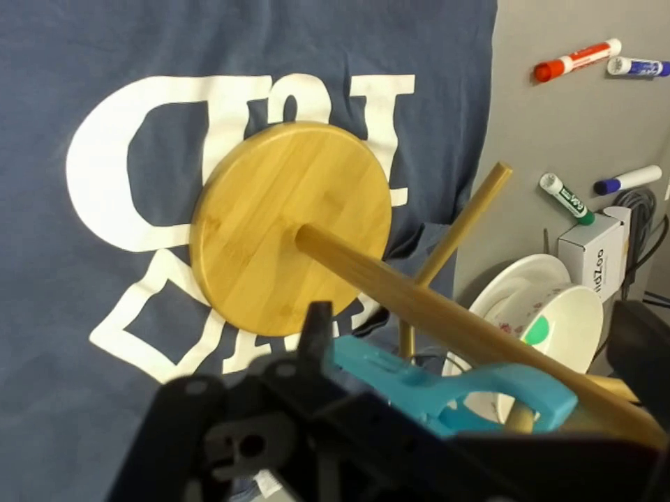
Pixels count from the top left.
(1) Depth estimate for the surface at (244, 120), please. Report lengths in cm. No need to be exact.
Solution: 33 centimetres
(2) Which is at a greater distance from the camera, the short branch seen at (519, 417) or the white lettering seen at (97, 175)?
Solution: the white lettering
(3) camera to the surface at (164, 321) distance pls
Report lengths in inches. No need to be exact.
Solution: 14 inches
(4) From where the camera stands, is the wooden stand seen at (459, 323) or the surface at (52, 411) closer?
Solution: the wooden stand seen at (459, 323)
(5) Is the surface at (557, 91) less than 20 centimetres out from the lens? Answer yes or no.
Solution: no
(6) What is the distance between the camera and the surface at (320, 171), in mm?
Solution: 359 millimetres
